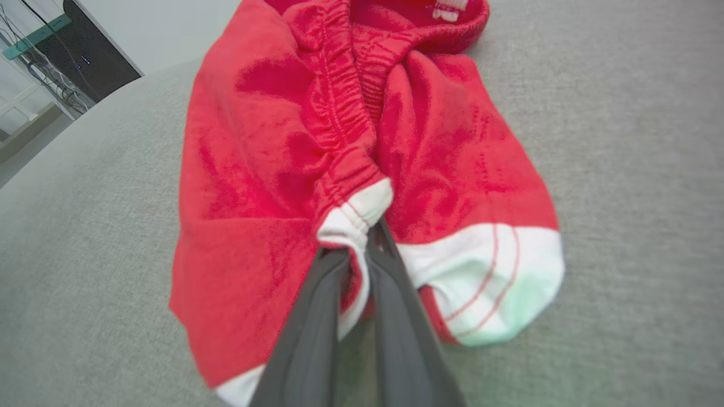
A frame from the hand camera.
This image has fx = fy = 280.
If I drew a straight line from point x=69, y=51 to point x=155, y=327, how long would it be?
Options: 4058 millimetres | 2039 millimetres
2039 millimetres
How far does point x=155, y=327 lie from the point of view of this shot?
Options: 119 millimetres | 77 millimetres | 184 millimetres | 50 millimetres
119 millimetres
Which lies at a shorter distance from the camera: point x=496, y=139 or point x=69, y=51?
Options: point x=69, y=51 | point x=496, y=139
point x=496, y=139
